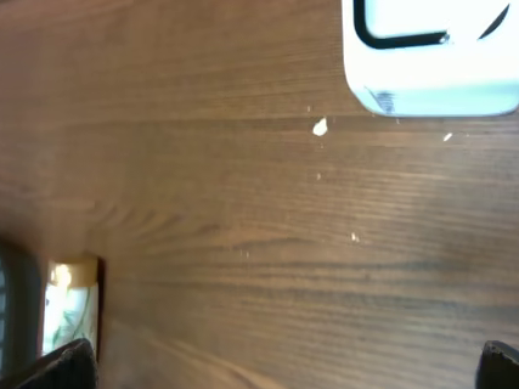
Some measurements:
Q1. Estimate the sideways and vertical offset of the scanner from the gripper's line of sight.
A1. 76 millimetres to the right and 63 millimetres up.

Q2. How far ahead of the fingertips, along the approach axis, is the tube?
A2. 242 millimetres.

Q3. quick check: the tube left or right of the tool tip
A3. Left.

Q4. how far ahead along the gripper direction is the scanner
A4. 137 millimetres.

